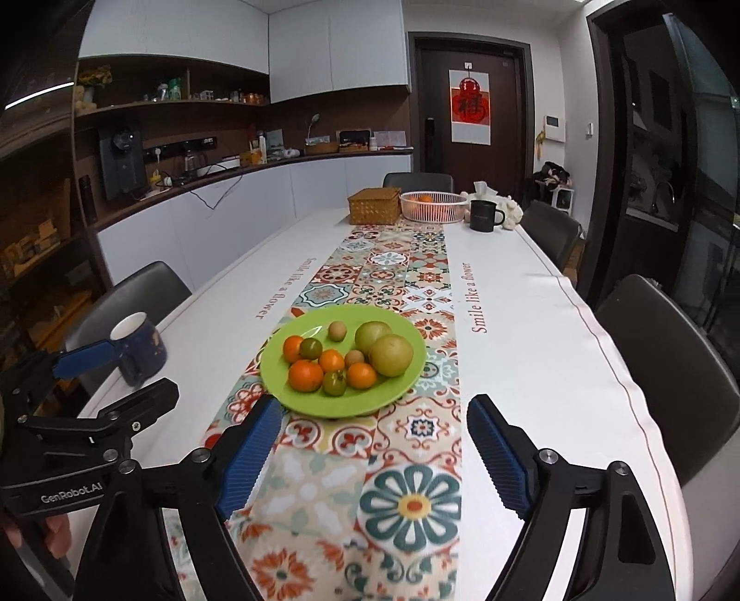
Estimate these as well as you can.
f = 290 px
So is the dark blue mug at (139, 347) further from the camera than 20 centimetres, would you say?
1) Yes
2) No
1) Yes
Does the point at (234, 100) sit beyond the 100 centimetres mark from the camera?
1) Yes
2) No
1) Yes
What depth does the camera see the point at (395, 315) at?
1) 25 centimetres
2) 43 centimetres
2) 43 centimetres
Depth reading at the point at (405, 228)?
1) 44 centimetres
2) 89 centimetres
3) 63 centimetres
2) 89 centimetres
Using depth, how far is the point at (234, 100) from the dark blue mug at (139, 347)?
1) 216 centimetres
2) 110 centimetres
1) 216 centimetres
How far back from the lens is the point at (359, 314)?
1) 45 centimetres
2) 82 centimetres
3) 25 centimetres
1) 45 centimetres
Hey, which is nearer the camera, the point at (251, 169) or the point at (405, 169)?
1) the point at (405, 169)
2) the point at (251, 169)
2) the point at (251, 169)
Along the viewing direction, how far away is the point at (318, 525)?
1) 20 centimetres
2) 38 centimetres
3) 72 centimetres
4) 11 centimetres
1) 20 centimetres
